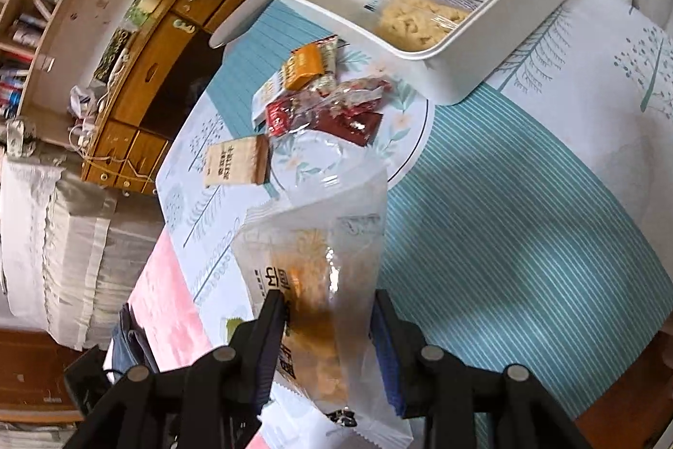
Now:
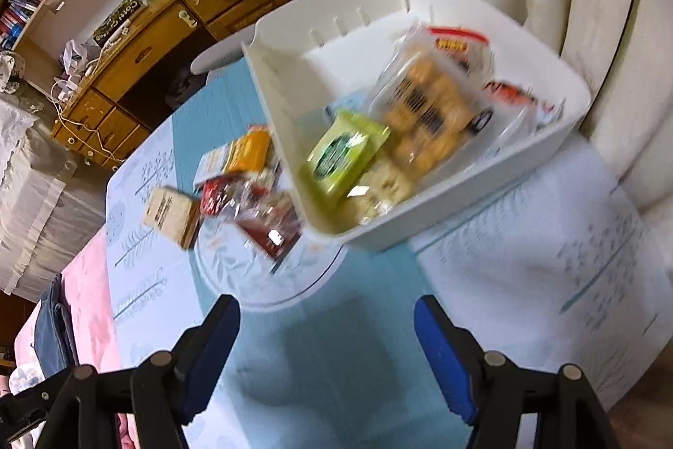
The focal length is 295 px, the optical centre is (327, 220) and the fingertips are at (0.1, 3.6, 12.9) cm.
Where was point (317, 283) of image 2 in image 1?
[416, 150]
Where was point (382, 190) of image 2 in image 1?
[452, 21]
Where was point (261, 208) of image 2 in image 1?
[336, 94]
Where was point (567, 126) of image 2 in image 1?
out of view
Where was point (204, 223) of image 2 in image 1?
[275, 151]
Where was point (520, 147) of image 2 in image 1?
out of view
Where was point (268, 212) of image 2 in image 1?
[346, 92]
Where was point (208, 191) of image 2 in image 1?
[273, 113]
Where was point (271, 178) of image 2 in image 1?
[333, 81]
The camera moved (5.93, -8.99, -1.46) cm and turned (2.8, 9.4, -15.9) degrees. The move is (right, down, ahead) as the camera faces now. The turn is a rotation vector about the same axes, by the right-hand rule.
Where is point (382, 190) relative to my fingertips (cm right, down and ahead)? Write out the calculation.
Same point in image 1: (452, 21)
Lens distortion: too large to triangulate
Estimated depth ≈ 21.9 cm
Right of the camera = (x - centre x) × depth / focal length = (382 - 327) × 21.9 / 295 = 4.1 cm
Down from the camera = (y - centre y) × depth / focal length = (190 - 220) × 21.9 / 295 = -2.2 cm
Offset = (right, down, depth) - fingertips = (4.1, -2.2, 21.9) - (0.1, 3.6, 12.9) = (4.0, -5.8, 9.0) cm
Between the fingers? no
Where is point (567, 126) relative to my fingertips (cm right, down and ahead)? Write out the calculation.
Same point in image 1: out of view, so can't triangulate
Estimated depth ≈ 15.6 cm
Right of the camera ≈ 17.9 cm
Down from the camera ≈ -7.0 cm
Offset = (right, down, depth) - fingertips = (17.9, -7.0, 15.6) - (0.1, 3.6, 12.9) = (17.8, -10.6, 2.7) cm
Between the fingers? no
